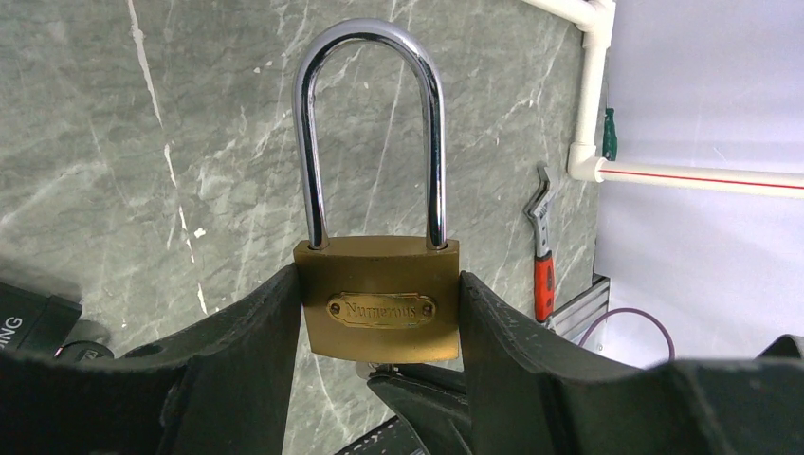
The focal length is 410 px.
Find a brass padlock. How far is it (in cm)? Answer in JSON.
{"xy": [377, 280], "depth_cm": 13.7}
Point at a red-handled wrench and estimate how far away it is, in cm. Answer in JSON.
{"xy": [537, 209], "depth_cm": 52.6}
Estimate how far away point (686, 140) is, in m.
0.595
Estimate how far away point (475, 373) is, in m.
0.109
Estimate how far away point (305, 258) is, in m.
0.137
